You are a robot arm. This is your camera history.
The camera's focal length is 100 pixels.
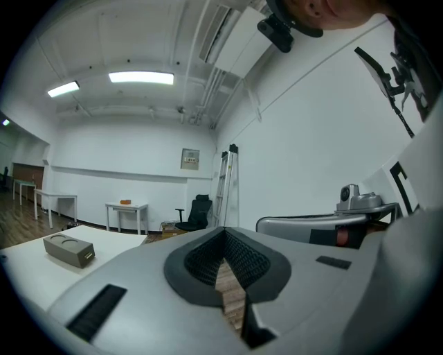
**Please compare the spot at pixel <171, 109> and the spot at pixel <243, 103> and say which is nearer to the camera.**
the spot at pixel <243, 103>

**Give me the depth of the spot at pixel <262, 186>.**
1.22 m

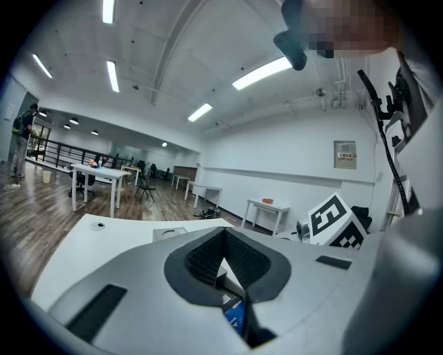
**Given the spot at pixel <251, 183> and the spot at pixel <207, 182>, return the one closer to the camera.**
the spot at pixel <251, 183>

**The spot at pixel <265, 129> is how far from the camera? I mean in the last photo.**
2.66 m

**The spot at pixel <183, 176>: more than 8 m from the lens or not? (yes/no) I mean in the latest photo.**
no

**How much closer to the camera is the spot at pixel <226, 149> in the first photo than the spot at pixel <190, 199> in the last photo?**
1.72 m

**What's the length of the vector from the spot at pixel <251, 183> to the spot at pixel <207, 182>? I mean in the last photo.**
2.18 m

